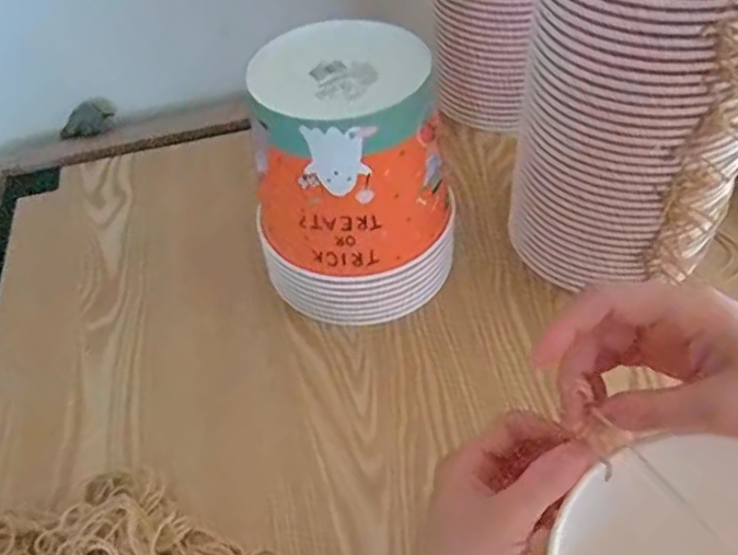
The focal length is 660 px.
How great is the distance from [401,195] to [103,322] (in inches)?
10.95

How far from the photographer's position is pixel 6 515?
0.415 meters

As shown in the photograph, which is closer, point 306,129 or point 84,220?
point 306,129

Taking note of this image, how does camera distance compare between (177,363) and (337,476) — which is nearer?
(337,476)

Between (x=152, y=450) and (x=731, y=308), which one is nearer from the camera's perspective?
(x=731, y=308)

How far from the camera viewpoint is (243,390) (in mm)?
496

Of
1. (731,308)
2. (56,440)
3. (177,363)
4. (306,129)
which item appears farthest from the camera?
(177,363)

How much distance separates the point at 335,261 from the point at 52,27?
2.045 ft

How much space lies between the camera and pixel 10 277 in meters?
0.593

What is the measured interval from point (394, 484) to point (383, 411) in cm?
5.7

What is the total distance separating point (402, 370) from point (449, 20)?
0.399 m

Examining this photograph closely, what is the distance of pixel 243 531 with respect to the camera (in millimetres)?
422

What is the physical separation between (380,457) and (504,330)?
0.482 ft

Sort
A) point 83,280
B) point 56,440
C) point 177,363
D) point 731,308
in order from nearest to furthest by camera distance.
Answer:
point 731,308, point 56,440, point 177,363, point 83,280

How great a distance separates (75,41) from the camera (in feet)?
2.833

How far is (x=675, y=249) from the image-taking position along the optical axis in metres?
0.483

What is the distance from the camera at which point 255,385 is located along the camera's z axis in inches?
19.63

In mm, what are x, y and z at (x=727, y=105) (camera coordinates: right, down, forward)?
(215, -103, 394)

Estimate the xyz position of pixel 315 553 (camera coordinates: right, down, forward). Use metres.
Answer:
(-0.033, 0.174, 0.411)

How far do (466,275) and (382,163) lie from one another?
16.0 centimetres

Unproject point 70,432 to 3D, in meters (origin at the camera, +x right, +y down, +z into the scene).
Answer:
(-0.215, 0.112, 0.471)

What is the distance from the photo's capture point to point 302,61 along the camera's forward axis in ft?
1.544

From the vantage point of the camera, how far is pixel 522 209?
1.815 ft
